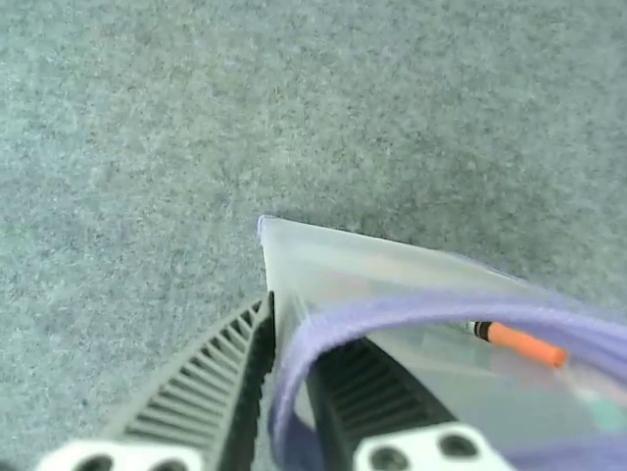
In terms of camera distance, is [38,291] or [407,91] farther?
[407,91]

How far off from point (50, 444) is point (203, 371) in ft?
0.754

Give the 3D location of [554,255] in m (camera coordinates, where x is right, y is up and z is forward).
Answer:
(0.170, -0.013, 0.312)

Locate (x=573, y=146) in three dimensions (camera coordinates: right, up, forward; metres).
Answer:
(0.193, 0.066, 0.327)

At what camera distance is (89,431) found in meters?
0.266

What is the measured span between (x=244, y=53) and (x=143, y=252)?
15.4cm

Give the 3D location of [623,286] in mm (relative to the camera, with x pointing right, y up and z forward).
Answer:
(220, -35, 313)

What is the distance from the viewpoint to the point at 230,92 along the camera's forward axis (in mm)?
307

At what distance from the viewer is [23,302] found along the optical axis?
0.898ft

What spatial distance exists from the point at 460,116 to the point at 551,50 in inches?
3.67

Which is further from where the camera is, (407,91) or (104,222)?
(407,91)

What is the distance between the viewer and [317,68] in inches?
12.47

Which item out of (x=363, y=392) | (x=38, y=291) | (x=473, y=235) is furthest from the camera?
(x=473, y=235)

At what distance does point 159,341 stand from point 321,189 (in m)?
0.144

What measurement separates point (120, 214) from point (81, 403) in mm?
118

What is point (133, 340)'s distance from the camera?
276 mm

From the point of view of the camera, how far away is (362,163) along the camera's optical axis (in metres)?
0.309

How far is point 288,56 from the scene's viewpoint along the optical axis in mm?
316

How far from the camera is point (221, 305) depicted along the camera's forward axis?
0.933ft

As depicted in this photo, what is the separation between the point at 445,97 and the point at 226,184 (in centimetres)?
17.0

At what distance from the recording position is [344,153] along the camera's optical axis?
309 millimetres

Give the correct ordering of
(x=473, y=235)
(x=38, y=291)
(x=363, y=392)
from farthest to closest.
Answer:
(x=473, y=235), (x=38, y=291), (x=363, y=392)

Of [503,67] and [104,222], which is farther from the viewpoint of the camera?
[503,67]
